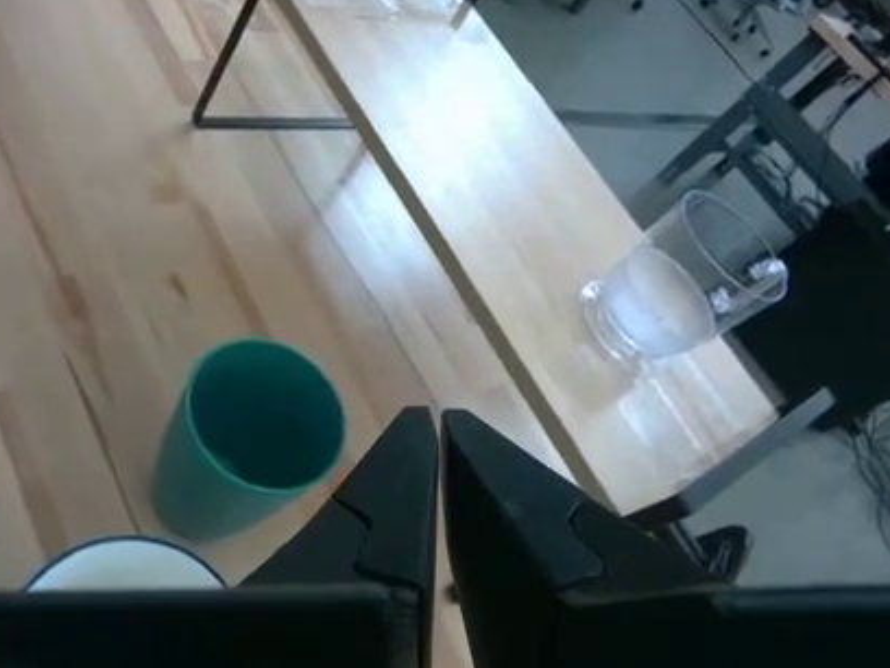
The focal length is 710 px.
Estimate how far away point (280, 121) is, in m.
0.612
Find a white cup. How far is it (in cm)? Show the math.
Pixel: (116, 562)
Opposite edges: (49, 564), (206, 564)
Apparent size = 206 - 49 = 157 px
True size ~ 5.5 cm
Distance from the camera = focal length * true size / apparent size = 710 * 5.5 / 157 = 24.9 cm
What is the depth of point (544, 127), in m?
0.528
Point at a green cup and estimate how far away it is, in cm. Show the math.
Pixel: (256, 426)
Opposite edges: (153, 491), (325, 376)
Apparent size = sqrt((325 - 153)**2 + (491 - 376)**2) = 207 px
True size ~ 10.5 cm
Distance from the camera = focal length * true size / apparent size = 710 * 10.5 / 207 = 36.0 cm
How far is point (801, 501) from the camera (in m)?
2.316
